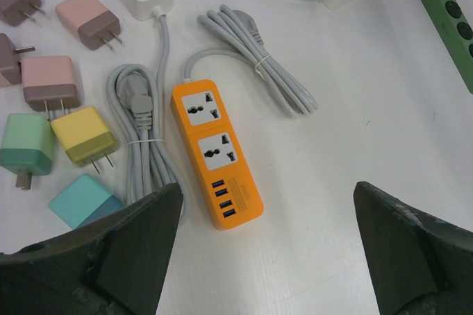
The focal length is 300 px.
Lengthwise, the teal plug at 26,155 comes in at around 0.06 metres.
From the image, the width of the orange power strip at 224,177 is estimated at 0.05 metres.
The span of the orange power strip at 224,177 along its longest direction is 0.16 metres.
Seen from the camera, the long green power strip at 460,40 lies at a depth of 0.52 metres.
